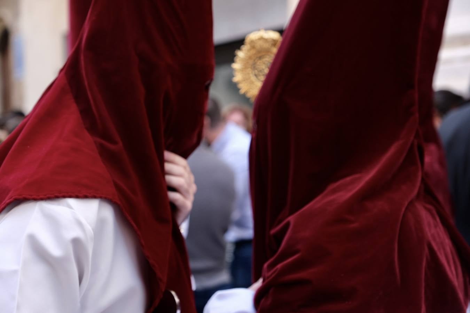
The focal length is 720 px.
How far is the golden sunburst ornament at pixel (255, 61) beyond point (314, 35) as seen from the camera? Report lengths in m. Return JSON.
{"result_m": 0.38}
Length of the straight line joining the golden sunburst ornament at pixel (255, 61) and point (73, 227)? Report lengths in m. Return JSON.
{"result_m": 0.75}
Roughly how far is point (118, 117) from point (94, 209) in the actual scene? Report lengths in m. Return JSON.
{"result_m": 0.18}
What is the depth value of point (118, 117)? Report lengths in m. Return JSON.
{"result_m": 1.33}
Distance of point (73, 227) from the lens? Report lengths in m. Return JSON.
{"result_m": 1.25}
